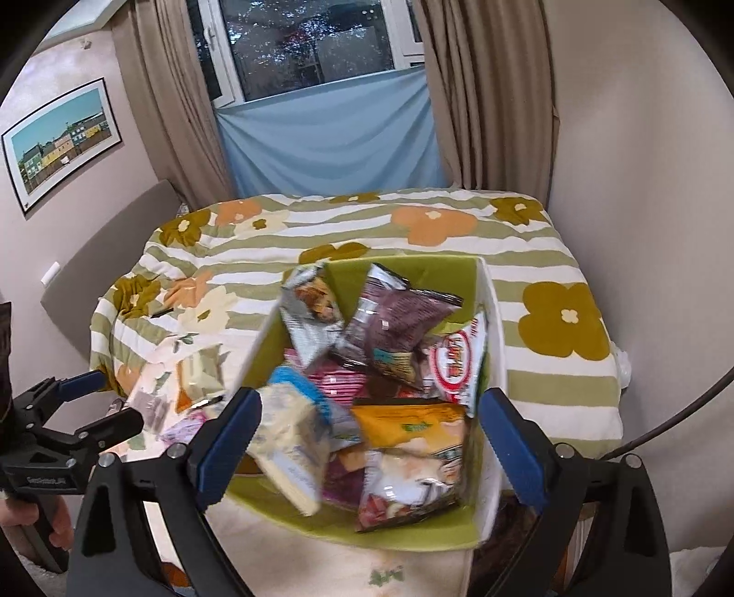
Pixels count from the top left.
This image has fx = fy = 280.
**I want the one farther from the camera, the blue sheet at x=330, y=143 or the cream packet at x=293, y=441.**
The blue sheet

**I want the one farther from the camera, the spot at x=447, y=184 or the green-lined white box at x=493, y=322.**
The spot at x=447, y=184

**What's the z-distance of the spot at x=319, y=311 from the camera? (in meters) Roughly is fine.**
Approx. 0.30 meters

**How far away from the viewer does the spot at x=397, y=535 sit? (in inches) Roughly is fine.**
Approx. 6 inches

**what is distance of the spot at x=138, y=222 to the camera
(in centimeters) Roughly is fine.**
Approx. 110 centimeters

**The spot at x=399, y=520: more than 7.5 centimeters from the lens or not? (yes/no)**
Yes

